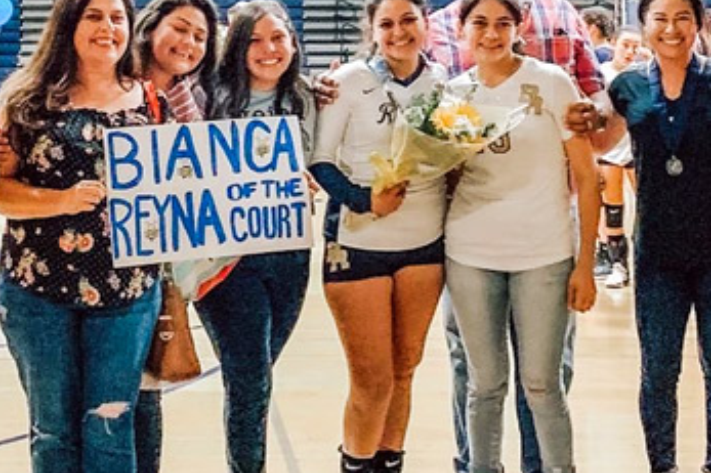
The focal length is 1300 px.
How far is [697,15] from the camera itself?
3442mm

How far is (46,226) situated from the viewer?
295 cm

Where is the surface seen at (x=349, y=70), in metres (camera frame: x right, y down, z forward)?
(-0.02, -0.44, 3.40)

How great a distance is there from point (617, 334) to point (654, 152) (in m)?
3.10

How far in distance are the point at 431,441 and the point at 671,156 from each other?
163 centimetres

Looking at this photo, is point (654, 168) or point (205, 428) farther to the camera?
point (205, 428)

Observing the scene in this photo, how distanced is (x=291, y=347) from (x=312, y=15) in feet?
31.3

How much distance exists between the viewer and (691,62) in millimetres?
3473

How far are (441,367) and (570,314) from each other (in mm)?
2443

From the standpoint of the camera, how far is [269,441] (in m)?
4.68

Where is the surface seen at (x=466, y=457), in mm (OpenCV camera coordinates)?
(322, 643, 3785)

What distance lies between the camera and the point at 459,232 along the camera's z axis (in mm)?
3357

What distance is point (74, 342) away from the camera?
9.69 ft

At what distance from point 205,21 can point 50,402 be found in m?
1.08

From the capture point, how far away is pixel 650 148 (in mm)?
3469

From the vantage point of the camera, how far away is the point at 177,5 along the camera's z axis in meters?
3.34

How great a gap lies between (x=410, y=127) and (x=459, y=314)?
53 centimetres

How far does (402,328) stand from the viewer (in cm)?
339

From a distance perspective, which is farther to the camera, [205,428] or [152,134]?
[205,428]

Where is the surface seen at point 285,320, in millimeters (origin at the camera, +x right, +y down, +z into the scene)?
(-185, 223, 3457)

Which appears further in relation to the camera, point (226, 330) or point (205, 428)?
point (205, 428)
